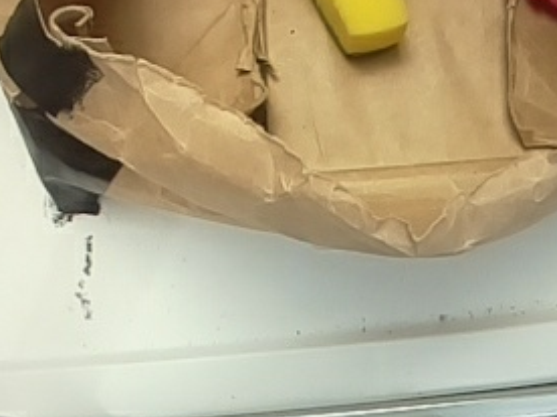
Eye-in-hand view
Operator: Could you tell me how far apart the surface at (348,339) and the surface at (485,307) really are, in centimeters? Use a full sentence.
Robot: A string stretched from the surface at (348,339) to the surface at (485,307) would measure 6.1cm.
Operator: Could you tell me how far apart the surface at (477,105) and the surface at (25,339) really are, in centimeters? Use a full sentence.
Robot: A string stretched from the surface at (477,105) to the surface at (25,339) would measure 22.2cm.
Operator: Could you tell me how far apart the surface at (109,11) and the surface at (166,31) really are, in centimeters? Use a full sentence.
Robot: A string stretched from the surface at (109,11) to the surface at (166,31) would measure 2.8cm.
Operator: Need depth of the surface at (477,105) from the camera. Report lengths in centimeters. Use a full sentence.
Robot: The distance between the camera and the surface at (477,105) comes out to 28.4cm.
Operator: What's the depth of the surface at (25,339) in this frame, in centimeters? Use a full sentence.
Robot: The estimated depth of the surface at (25,339) from the camera is 29.1cm.
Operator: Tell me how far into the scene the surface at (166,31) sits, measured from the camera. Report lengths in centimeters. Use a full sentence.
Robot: The z-distance from the camera to the surface at (166,31) is 29.6cm.
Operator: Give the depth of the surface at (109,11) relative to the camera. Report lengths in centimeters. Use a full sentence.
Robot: Measured from the camera, the surface at (109,11) is 30.0cm away.
